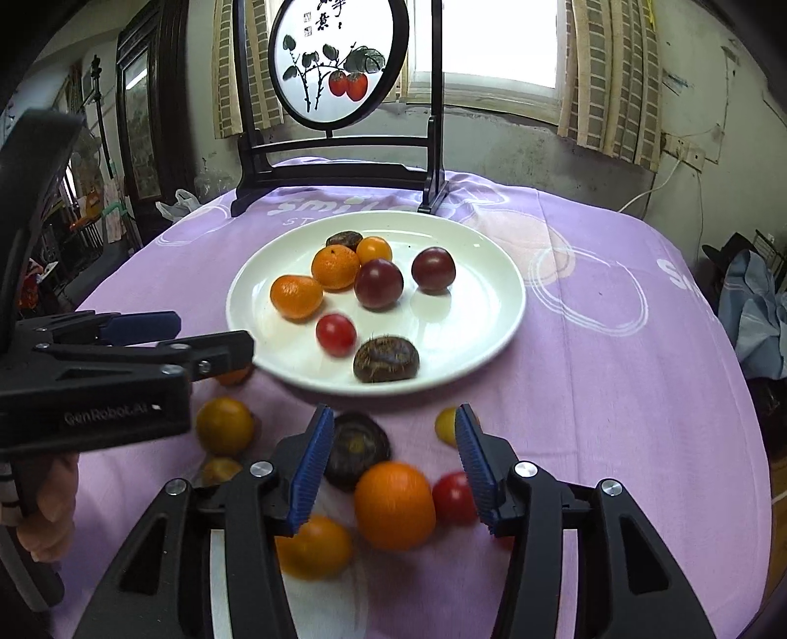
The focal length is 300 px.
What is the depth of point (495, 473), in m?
0.076
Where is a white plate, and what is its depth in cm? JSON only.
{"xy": [492, 275], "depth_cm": 27.1}
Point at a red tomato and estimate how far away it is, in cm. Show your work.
Pixel: (336, 334)
Edge pixels: (329, 313), (344, 357)
Size in the image = √((344 - 329)² + (357 - 313)²) = 46 px
Real size ≈ 3.3 cm
Distance from the camera = focal length × real size / size in the image = 300 × 3.3 / 46 = 21.5 cm
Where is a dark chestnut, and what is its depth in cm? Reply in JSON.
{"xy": [356, 445], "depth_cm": 15.7}
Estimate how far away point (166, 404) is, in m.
0.069
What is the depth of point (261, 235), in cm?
36.8
